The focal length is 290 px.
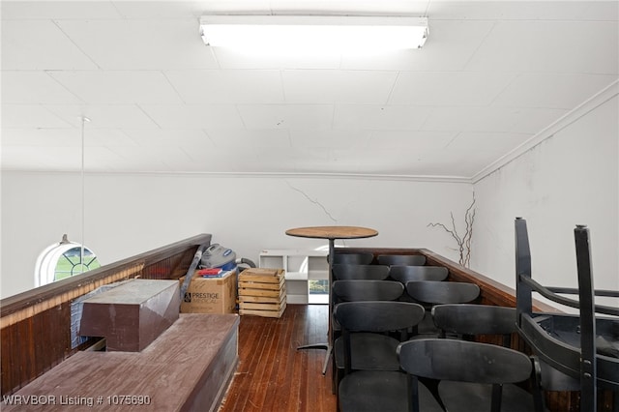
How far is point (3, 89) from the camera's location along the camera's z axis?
248 cm

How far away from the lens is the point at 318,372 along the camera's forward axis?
96.3 inches

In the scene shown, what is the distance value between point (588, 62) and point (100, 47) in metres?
3.47

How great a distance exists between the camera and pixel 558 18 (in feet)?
5.93

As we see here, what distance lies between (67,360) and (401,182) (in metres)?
4.45

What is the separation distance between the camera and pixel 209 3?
1772 mm

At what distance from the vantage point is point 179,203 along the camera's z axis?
15.7 feet

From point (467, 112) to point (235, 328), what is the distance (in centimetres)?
273

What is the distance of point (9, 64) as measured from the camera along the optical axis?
2197 millimetres

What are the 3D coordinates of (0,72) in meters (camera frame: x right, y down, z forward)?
(-2.39, -1.04, 2.27)

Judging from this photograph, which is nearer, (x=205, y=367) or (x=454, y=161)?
(x=205, y=367)

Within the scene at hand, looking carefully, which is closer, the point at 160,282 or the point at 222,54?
the point at 160,282

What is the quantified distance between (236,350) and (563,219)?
10.7 ft

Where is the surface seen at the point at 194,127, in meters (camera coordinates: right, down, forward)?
(-1.23, -0.85, 3.16)

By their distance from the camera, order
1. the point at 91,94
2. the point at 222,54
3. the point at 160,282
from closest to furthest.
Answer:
the point at 160,282, the point at 222,54, the point at 91,94

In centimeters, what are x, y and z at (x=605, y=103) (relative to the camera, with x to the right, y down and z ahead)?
(239, -82, 237)

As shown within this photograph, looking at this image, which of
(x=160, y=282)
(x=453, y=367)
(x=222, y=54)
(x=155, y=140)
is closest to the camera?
(x=453, y=367)

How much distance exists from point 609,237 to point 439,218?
2.39 metres

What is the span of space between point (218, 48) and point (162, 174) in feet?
10.7

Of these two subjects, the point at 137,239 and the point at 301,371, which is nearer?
the point at 301,371

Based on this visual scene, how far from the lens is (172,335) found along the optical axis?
1481 mm

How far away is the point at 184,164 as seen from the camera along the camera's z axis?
4348mm

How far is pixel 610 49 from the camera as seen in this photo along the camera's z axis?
201 cm
